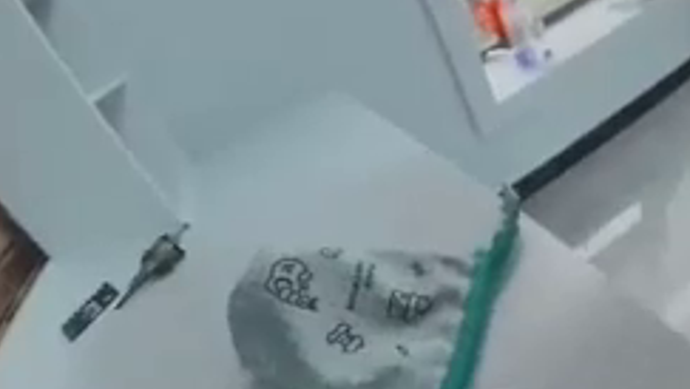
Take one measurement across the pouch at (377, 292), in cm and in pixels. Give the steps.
Physical size ≈ 17.1 cm
Endpoints: (258, 257), (486, 325)
Size in the image = √((486 − 258)² + (325 − 257)²) = 238 px
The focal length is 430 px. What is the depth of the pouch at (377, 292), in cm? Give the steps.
Distance from the camera = focal length × physical size ÷ size in the image = 430 × 17.1 ÷ 238 = 30.9 cm
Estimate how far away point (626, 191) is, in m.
1.24
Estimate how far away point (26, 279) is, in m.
0.71
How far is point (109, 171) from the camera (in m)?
0.64
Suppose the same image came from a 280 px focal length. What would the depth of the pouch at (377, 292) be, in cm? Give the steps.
Distance from the camera = focal length × physical size ÷ size in the image = 280 × 17.1 ÷ 238 = 20.1 cm
